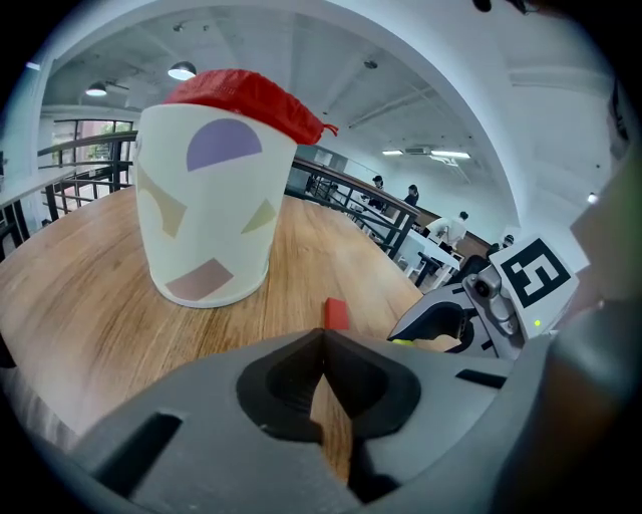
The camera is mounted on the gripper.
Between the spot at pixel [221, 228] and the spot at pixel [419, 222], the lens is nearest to the spot at pixel [221, 228].
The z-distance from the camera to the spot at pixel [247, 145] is 0.091 m.
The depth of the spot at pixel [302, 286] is 0.253 m.
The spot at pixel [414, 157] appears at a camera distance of 5.112 m.
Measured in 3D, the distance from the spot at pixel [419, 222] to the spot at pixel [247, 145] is 6.266 m.
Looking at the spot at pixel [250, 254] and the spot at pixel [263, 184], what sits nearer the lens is the spot at pixel [263, 184].
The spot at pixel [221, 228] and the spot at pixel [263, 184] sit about 0.052 m from each other.
